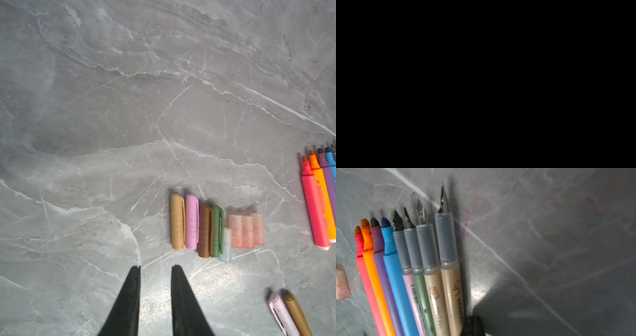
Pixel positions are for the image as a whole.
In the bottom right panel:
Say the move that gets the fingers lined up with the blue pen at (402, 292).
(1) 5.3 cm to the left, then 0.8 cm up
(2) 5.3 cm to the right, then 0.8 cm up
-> (1)
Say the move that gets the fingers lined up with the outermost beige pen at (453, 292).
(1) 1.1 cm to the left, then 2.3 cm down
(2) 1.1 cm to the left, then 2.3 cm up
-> (2)
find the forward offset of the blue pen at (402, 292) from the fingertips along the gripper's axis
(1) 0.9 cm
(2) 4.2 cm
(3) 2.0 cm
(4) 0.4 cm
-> (3)
